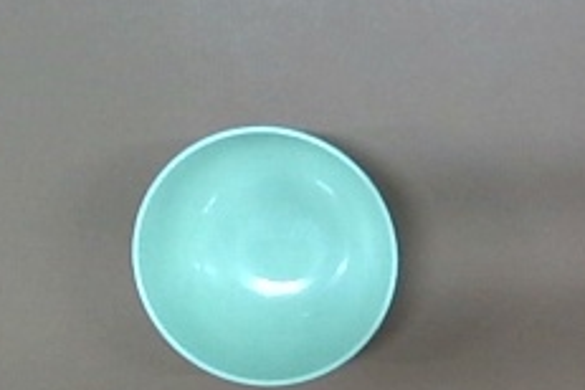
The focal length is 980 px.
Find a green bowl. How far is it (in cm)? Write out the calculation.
Pixel: (267, 251)
Edges: (132, 257), (396, 257)
Size in the image = 396 - 132 = 264 px
Actual size ≈ 13.5 cm
Distance = focal length × actual size / size in the image = 980 × 13.5 / 264 = 50.1 cm
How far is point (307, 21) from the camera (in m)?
0.529
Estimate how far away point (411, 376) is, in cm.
56.2
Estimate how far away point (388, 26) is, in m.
0.529
